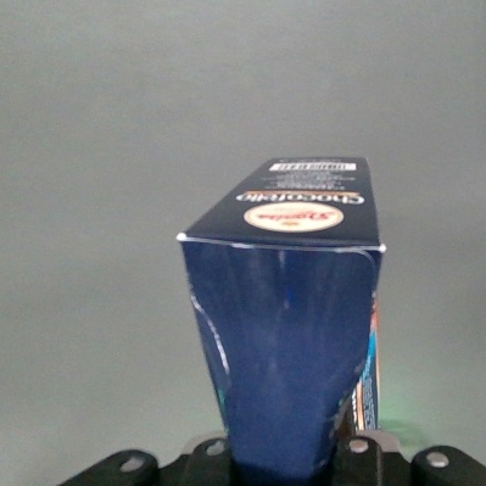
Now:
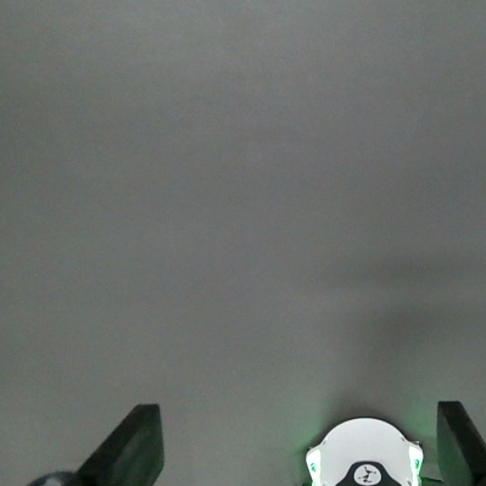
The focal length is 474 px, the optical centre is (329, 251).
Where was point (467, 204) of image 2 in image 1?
hidden
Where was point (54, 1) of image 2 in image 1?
out of view
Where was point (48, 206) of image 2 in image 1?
out of view
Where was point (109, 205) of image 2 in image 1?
out of view
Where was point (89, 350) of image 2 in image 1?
out of view
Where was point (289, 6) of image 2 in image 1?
out of view
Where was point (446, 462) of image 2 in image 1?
on the gripper
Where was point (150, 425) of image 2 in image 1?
on the gripper
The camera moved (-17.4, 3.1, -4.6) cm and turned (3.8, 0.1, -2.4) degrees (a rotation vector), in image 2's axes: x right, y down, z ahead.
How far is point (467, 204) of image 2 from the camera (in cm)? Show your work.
Match in image 1: hidden, so can't triangulate
Estimated depth ≈ 59.8 cm
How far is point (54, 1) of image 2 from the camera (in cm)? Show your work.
Match in image 1: out of view, so can't triangulate
Estimated depth ≈ 53.2 cm
